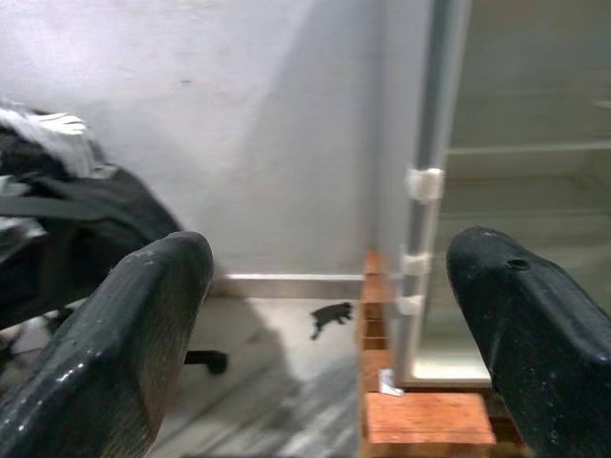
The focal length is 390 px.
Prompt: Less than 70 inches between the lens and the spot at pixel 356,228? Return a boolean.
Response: True

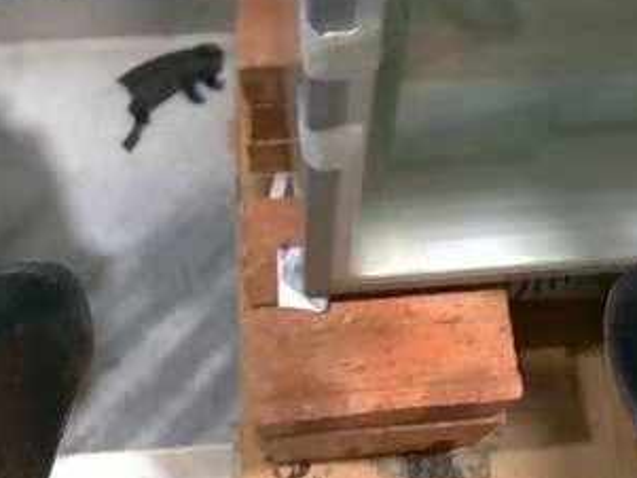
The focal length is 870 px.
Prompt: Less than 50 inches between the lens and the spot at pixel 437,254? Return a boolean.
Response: True

